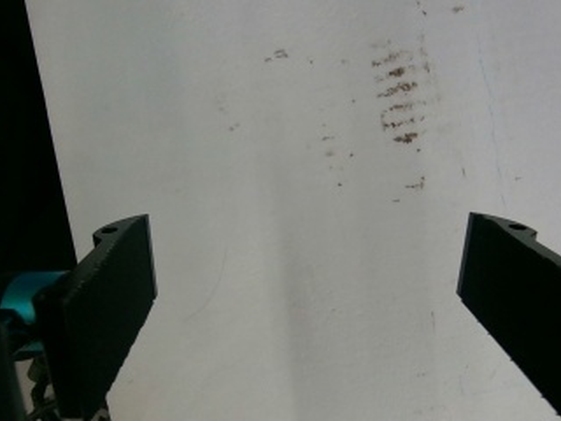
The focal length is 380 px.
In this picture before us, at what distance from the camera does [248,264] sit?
0.864 ft

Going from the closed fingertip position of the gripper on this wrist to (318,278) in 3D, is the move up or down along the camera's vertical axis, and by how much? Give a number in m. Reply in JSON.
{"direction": "down", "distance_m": 0.041}

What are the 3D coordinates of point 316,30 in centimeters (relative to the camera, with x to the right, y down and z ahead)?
(2.4, -12.2, 26.0)

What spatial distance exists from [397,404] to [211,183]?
205mm

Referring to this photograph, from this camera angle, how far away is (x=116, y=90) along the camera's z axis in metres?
0.25

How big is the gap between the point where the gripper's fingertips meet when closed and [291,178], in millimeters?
153

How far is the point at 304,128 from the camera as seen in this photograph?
262mm

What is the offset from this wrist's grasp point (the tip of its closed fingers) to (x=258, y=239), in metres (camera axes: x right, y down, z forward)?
(-0.020, 0.014, 0.150)

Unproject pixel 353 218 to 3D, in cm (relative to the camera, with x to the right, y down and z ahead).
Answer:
(5.0, 0.5, 26.7)

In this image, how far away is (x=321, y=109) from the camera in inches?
10.32

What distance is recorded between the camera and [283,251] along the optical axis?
26.5 cm

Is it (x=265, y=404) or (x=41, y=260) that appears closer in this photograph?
(x=265, y=404)

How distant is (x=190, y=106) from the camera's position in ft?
0.84

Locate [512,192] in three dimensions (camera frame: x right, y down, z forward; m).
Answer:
(0.164, -0.013, 0.274)

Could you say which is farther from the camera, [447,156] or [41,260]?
[41,260]

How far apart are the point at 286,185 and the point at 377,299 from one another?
102 mm

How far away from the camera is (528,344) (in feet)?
0.27

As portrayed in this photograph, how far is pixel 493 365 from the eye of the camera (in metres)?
0.28

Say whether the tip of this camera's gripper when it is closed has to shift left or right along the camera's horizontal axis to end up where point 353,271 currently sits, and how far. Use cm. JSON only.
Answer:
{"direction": "right", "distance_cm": 4.6}

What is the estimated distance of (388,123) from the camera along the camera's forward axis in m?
0.27

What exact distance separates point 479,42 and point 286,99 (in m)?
0.14

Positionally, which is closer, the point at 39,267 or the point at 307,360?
the point at 307,360

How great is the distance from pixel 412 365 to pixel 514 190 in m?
0.14

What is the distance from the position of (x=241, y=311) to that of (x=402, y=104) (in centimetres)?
18.2

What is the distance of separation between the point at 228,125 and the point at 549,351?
22.0cm
